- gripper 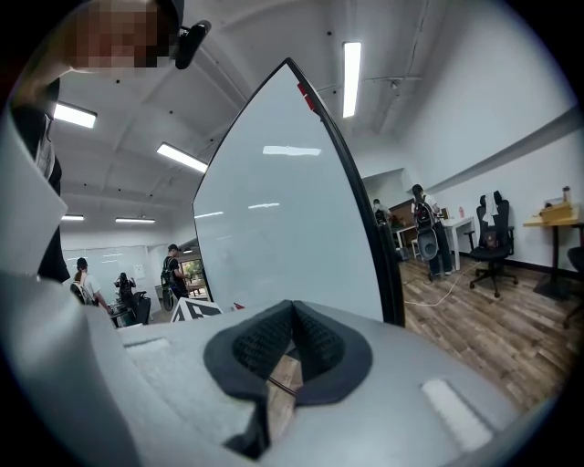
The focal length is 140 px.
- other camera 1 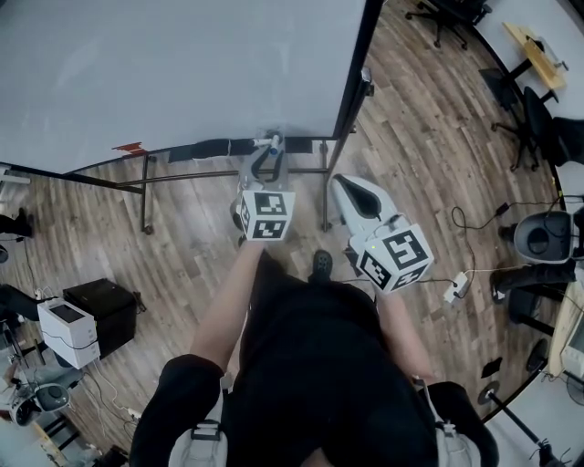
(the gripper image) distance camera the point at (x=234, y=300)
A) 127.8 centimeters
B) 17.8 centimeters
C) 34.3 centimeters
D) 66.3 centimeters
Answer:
D
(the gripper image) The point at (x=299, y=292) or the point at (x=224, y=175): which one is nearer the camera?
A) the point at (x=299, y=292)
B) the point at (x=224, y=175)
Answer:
A
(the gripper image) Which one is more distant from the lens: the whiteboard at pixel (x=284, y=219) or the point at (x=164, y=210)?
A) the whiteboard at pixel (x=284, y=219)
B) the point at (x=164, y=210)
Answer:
B
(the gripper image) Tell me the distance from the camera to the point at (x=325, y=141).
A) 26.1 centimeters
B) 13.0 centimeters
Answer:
A
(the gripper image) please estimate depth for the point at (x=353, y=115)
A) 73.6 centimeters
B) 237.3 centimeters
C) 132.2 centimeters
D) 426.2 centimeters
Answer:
B
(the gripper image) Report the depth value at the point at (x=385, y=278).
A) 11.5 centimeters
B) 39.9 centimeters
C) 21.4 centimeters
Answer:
C
